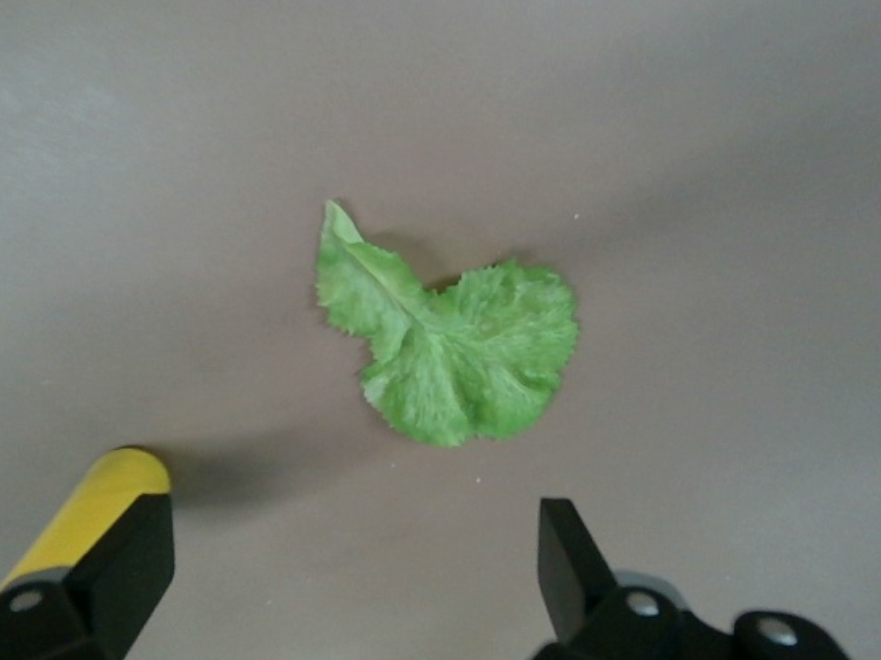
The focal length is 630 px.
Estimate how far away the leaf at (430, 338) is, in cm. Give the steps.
Actual size ≈ 14.6 cm
Edges: (319, 304), (558, 378)
Size in pixels = √((558 - 319)² + (378 - 304)²) = 250 px
Distance = focal length · actual size / size in pixels = 630 · 14.6 / 250 = 36.8 cm
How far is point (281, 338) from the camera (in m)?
0.36
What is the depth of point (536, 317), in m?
0.35
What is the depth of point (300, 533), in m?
0.40
